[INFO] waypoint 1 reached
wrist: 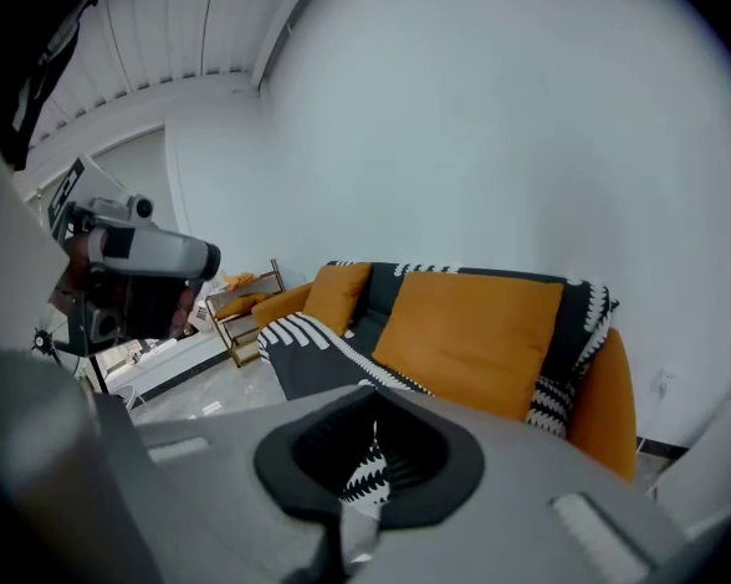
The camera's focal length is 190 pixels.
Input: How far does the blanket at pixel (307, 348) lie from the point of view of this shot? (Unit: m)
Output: In this image, the depth of the blanket at pixel (307, 348) is roughly 0.827 metres.
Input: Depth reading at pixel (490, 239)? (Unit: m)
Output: The camera's distance to pixel (490, 239) comes out to 0.553 metres.
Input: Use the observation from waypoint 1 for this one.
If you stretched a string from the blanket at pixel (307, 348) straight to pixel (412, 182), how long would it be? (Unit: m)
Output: The distance from the blanket at pixel (307, 348) to pixel (412, 182) is 0.868 metres.
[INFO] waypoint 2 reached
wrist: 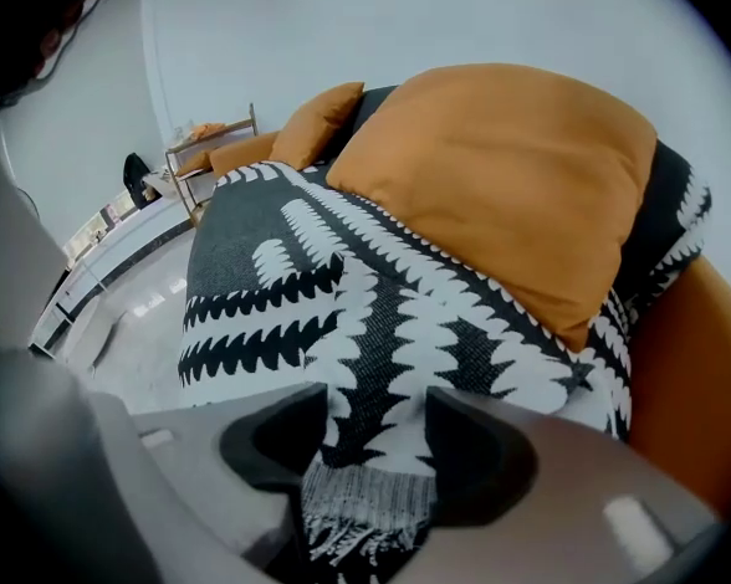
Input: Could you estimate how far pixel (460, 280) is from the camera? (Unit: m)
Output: Pixel (460, 280) has a depth from the camera of 0.173 metres.
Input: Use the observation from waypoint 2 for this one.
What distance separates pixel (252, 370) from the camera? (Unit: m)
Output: The camera sees pixel (252, 370) at a depth of 0.129 metres.
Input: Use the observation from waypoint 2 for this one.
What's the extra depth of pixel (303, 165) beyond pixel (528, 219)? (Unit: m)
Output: The camera's distance to pixel (303, 165) is greater than its distance to pixel (528, 219) by 0.405 metres.
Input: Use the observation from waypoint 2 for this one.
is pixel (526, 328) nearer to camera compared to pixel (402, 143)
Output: yes
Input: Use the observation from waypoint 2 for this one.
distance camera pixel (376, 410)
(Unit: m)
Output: The image puts pixel (376, 410) at a depth of 0.099 metres.
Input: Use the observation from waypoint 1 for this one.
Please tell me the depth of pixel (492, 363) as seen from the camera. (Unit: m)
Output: The distance between the lens and pixel (492, 363) is 0.377 metres.
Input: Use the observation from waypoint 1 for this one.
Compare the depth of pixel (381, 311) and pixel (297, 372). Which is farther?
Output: Of pixel (381, 311) and pixel (297, 372), the more distant from the viewpoint is pixel (381, 311).
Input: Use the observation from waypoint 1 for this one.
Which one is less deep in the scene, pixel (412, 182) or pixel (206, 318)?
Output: Between pixel (412, 182) and pixel (206, 318), the lens is nearest to pixel (412, 182).
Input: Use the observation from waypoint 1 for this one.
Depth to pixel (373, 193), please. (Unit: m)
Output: Pixel (373, 193) is at a depth of 0.881 metres.
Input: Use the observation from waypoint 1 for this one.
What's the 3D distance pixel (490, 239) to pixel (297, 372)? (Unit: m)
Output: The actual distance between pixel (490, 239) and pixel (297, 372) is close to 0.872 metres.
